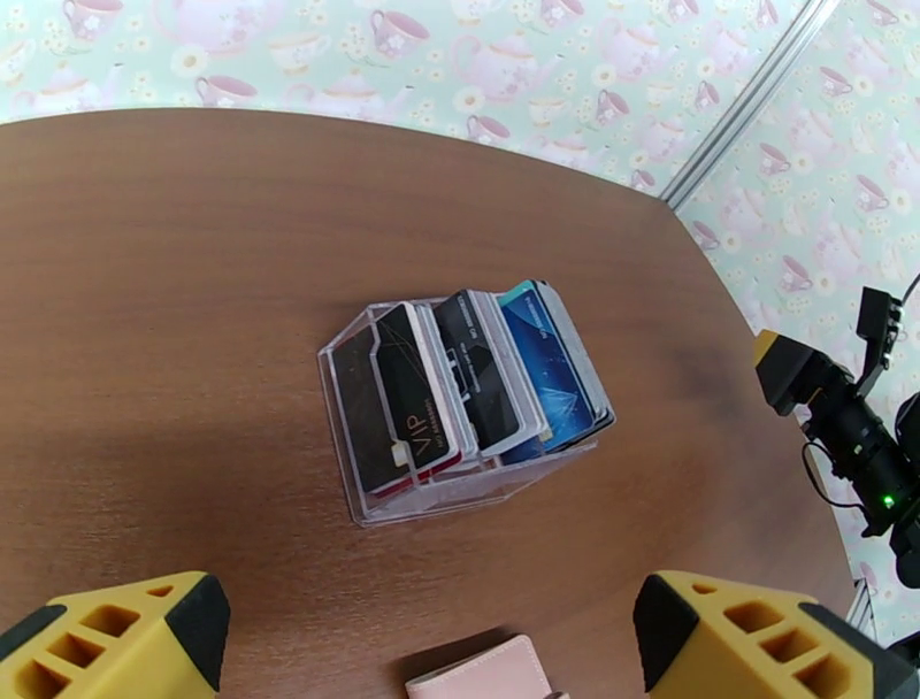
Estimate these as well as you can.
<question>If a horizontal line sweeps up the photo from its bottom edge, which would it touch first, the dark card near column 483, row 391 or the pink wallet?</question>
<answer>the pink wallet</answer>
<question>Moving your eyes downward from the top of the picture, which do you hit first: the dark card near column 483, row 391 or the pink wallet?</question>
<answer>the dark card</answer>
